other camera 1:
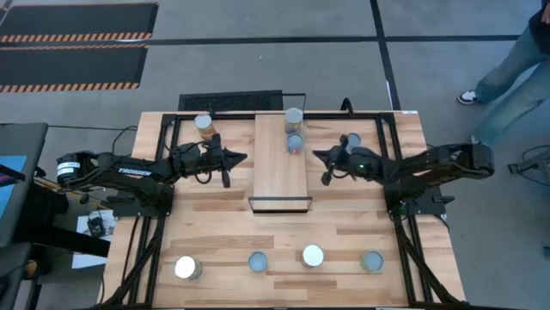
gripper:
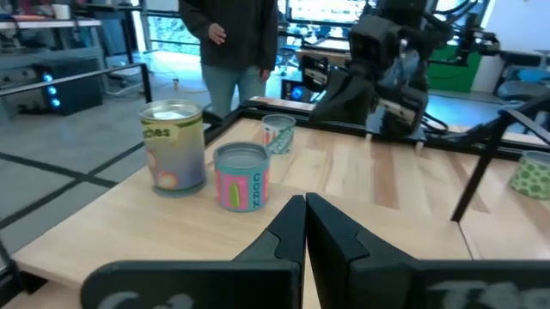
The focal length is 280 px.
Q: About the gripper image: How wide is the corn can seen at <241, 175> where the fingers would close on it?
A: 5.6 cm
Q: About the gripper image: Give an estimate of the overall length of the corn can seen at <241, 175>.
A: 8.1 cm
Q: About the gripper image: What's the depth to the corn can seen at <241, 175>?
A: 29.2 cm
